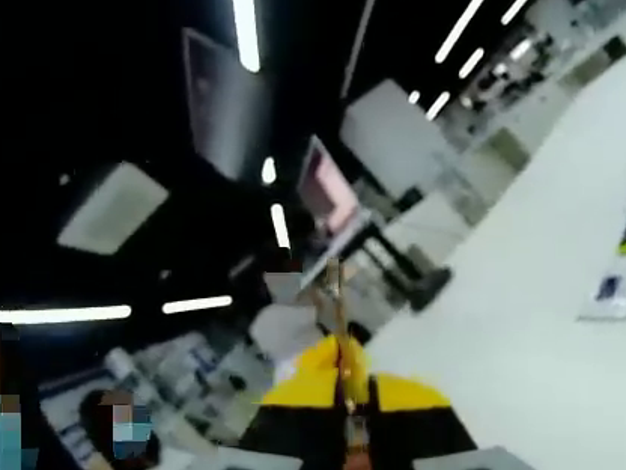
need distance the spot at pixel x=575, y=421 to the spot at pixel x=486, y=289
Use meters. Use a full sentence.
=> The estimated distance from the spot at pixel x=486, y=289 to the spot at pixel x=575, y=421 is 0.259 meters.
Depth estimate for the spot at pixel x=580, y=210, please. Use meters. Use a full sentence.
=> In camera coordinates, the spot at pixel x=580, y=210 has a depth of 0.282 meters.
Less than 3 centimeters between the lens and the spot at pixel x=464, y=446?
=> No
